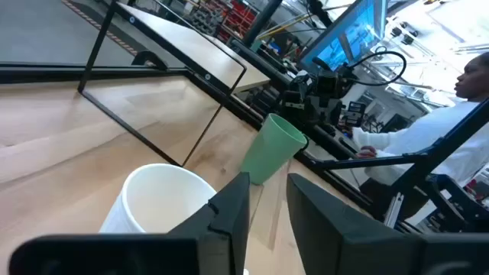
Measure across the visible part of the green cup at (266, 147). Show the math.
True size ~ 8.5 cm
Opposite edges: (256, 137), (283, 164)
Size in the image = sqrt((283 - 256)**2 + (164 - 137)**2) = 38 px
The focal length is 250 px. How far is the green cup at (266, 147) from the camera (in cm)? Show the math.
Depth = focal length * true size / size in the image = 250 * 8.5 / 38 = 55.9 cm
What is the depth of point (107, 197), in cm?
31.4
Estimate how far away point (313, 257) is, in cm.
7.6
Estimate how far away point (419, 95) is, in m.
4.444
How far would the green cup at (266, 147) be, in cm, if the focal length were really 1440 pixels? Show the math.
Depth = focal length * true size / size in the image = 1440 * 8.5 / 38 = 322.1 cm
